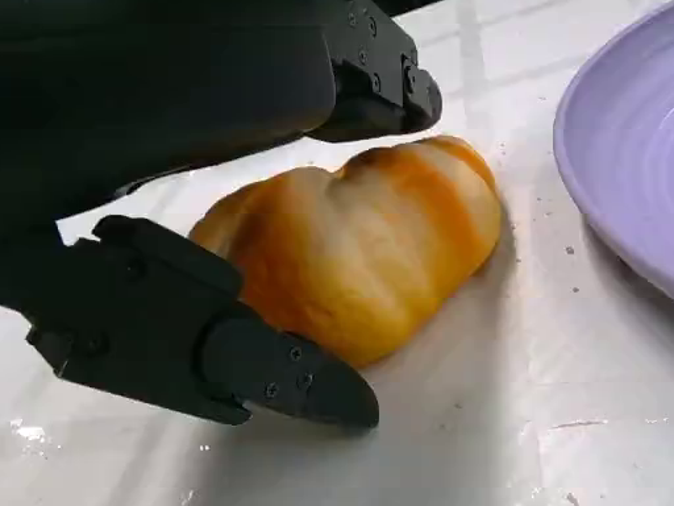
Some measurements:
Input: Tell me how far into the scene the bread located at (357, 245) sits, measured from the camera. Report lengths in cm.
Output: 13.4
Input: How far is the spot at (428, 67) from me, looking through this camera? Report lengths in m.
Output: 0.306
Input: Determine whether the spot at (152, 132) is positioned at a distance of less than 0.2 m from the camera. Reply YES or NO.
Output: YES
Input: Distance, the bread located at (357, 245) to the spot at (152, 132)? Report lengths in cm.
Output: 7.5
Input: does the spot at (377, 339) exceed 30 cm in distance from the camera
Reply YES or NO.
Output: NO
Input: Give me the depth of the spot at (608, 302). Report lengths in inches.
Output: 5.3
